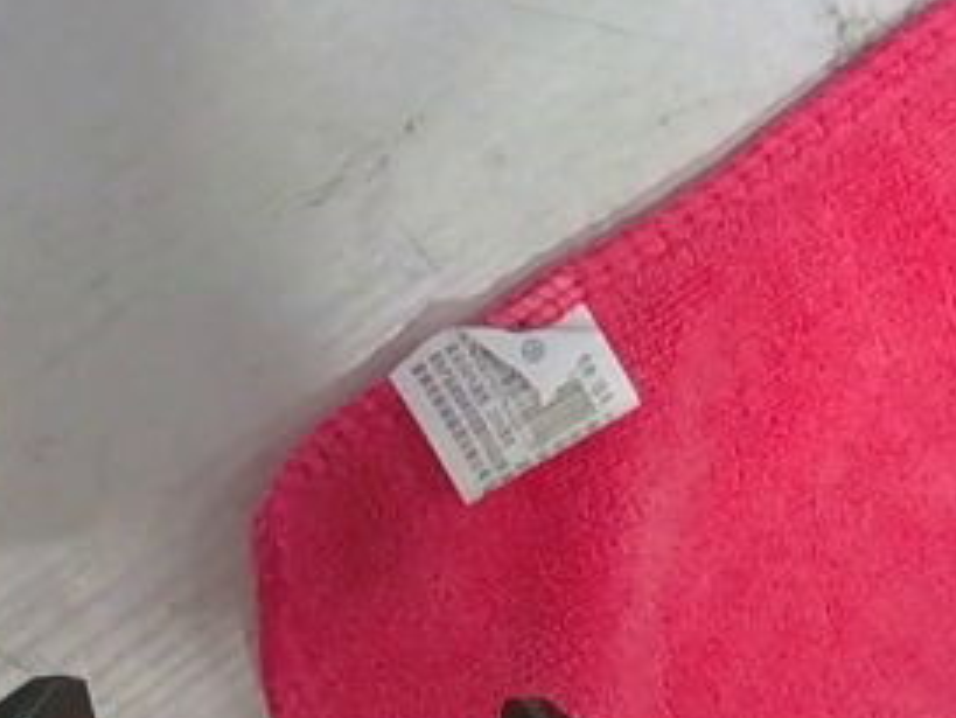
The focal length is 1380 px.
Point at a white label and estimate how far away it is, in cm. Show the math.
Position in the image: (495, 397)
Edges: (429, 433), (600, 335)
Size in the image = √((600 − 429)² + (433 − 335)²) = 197 px
True size ≈ 2.4 cm
Depth = focal length × true size ÷ size in the image = 1380 × 2.4 ÷ 197 = 16.8 cm
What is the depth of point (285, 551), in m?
0.175
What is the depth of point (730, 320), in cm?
17.3
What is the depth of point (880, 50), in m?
0.164
